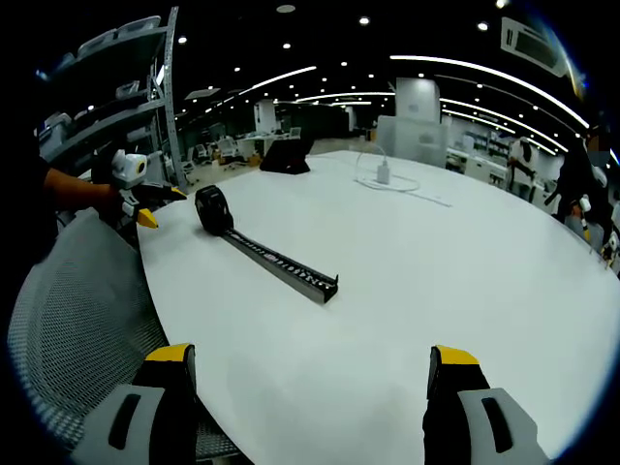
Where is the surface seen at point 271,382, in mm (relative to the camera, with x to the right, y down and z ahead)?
(-35, 115, 143)

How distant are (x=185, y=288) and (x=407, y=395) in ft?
0.929

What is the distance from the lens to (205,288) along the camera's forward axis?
0.237m

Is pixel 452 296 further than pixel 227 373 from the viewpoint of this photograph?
Yes

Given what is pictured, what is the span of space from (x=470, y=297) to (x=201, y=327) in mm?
316

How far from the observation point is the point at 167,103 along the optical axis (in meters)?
0.748

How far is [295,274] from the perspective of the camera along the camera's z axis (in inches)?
9.39

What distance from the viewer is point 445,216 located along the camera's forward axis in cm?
35.4

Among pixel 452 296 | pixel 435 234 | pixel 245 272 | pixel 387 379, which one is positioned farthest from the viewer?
pixel 435 234

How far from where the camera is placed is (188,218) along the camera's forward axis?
0.416 metres

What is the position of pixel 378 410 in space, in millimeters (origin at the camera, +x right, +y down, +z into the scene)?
(51, 128, 116)

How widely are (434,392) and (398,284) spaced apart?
172 millimetres

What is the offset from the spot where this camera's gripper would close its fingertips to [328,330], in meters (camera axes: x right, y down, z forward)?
(0.011, 0.020, 0.059)

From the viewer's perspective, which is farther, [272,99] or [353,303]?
[272,99]

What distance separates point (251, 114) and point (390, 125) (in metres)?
4.889

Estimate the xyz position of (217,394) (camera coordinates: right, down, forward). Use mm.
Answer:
(-83, 129, 129)

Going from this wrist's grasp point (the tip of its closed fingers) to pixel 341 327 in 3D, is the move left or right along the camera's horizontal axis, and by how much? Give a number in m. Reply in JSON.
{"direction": "right", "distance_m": 0.023}

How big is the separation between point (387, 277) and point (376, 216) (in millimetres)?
159

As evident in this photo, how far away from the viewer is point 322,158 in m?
0.781

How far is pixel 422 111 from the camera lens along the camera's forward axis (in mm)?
2987

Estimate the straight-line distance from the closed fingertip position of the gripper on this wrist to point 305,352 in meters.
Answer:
0.055

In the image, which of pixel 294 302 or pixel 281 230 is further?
pixel 281 230

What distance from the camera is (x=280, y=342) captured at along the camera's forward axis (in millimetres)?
177

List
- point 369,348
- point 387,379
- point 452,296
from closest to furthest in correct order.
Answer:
1. point 387,379
2. point 369,348
3. point 452,296

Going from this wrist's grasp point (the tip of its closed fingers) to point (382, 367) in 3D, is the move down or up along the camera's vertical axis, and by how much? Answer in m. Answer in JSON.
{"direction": "down", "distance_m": 0.043}

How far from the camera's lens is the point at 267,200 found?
0.453 meters

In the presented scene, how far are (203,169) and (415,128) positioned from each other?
13.748 feet
